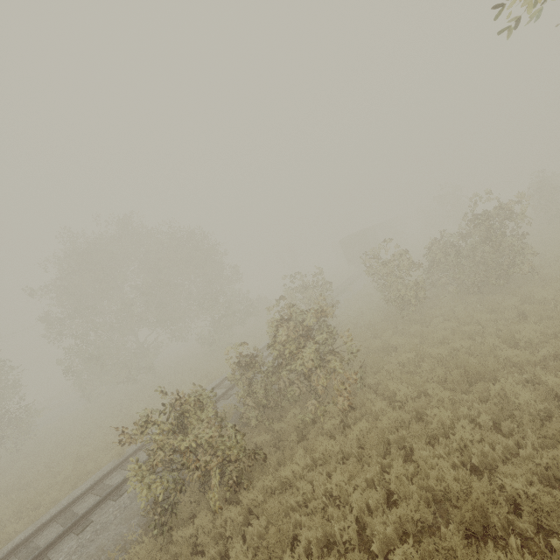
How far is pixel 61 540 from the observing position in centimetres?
776

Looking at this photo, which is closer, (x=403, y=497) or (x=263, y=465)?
(x=403, y=497)

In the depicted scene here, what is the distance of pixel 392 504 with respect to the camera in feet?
18.8

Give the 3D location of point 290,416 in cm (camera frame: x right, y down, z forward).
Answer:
(34, 460, 940)

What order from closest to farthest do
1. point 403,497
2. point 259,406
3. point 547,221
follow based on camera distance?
point 403,497, point 259,406, point 547,221

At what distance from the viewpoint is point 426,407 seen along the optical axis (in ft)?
25.3

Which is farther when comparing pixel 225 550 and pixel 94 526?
pixel 94 526

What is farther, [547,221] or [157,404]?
[547,221]

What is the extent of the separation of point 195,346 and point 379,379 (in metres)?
28.4

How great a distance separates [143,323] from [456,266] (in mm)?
22810

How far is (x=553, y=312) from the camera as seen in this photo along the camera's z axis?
9.57m

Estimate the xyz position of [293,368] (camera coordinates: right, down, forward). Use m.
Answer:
(0.48, 3.12, 9.84)

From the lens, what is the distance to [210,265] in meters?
28.4

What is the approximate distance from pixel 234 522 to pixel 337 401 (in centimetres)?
413

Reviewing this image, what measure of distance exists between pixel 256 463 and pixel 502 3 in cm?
1039

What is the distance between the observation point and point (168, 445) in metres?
7.94

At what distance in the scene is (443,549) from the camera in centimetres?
429

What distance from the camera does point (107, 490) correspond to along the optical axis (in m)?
9.34

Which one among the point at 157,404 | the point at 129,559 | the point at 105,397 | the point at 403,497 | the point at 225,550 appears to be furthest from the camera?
the point at 105,397

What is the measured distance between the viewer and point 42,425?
2612 centimetres

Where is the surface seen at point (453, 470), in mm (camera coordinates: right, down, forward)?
(3632, 3980, 5855)
